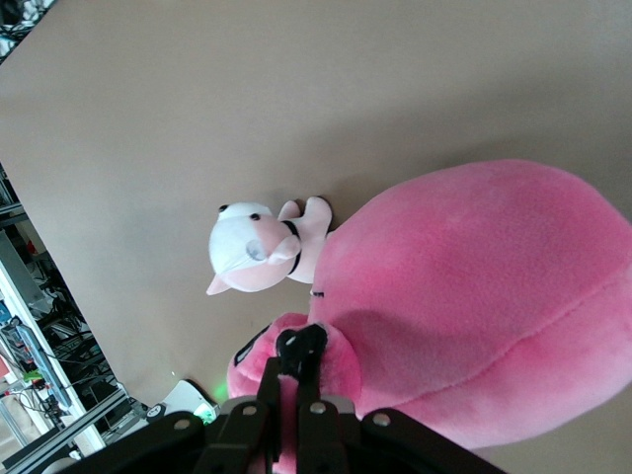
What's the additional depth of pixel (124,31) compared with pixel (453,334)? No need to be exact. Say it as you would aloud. Forty-six centimetres
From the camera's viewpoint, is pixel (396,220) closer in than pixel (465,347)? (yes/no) No
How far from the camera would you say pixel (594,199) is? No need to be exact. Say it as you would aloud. Twenty-two centimetres
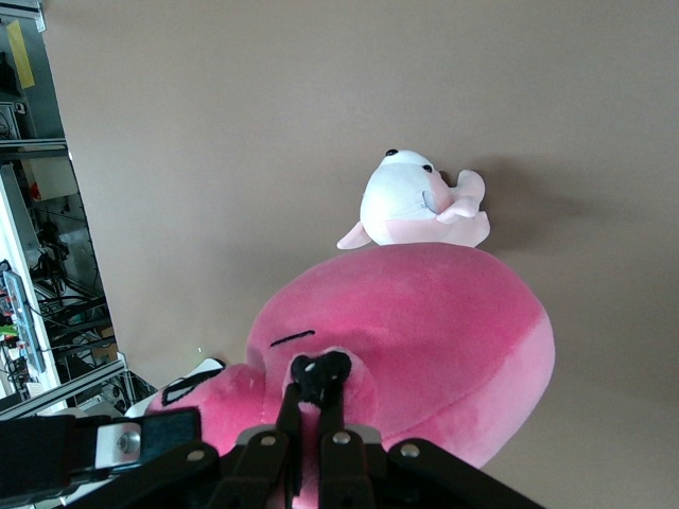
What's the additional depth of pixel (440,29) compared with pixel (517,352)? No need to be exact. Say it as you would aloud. Thirty-three centimetres
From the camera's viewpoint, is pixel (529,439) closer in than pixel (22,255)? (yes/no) Yes
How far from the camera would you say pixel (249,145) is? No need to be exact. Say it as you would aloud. Seventy-eight centimetres
